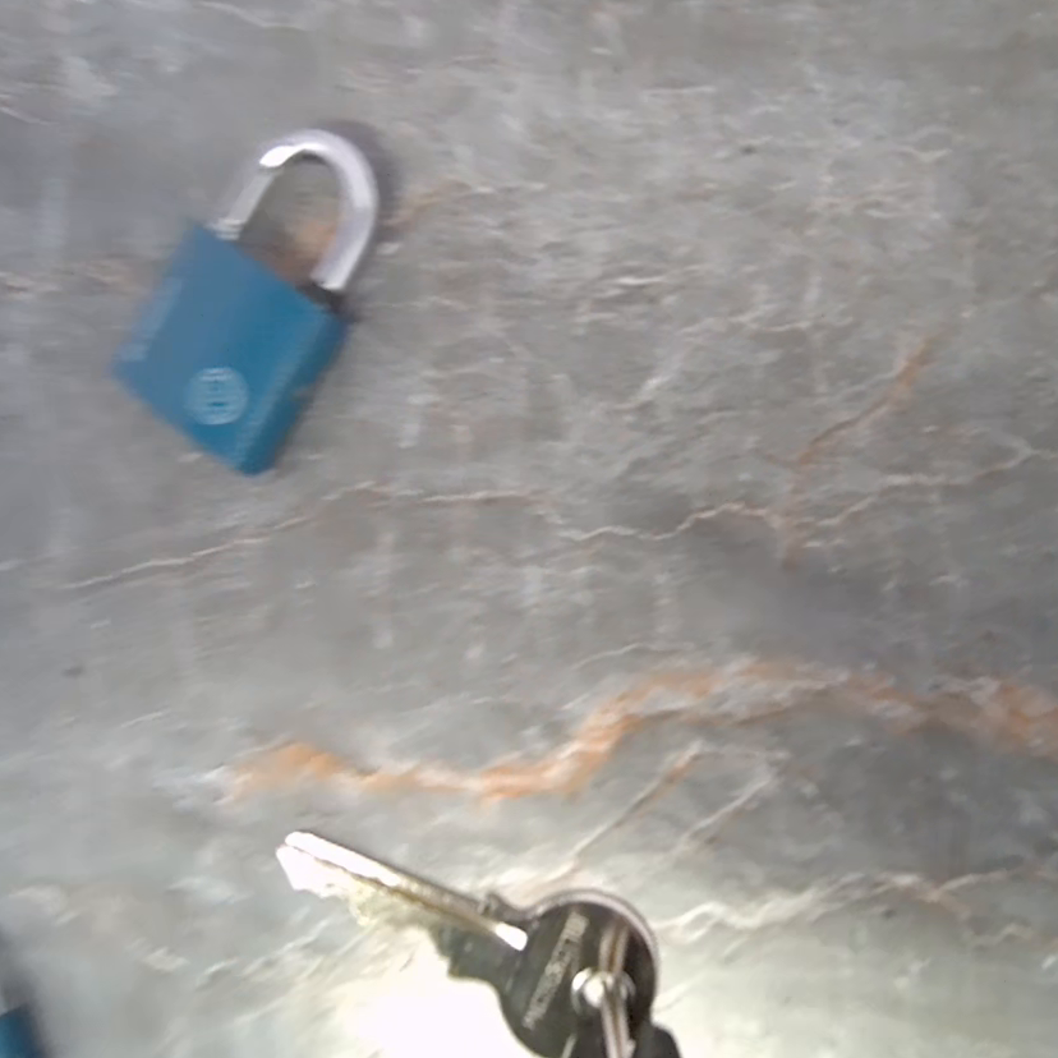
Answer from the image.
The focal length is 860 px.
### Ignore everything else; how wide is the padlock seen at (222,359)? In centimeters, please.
3.7 centimetres

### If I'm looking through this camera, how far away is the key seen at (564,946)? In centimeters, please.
10.1 centimetres

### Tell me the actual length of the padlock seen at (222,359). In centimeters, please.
6.3 centimetres

